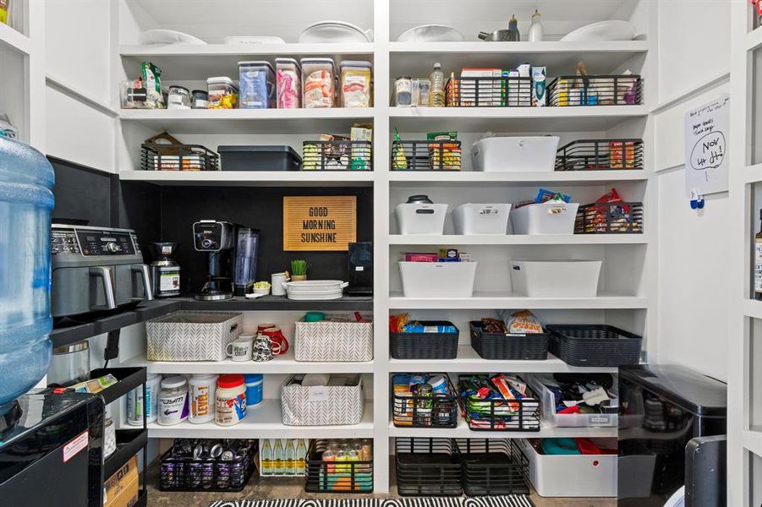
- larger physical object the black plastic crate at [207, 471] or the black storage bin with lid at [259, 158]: the black plastic crate
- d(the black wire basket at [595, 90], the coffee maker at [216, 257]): 1.86 m
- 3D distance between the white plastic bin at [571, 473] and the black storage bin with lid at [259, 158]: 1.97 m
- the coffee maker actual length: 0.37 m
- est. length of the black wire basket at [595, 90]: 0.41 m
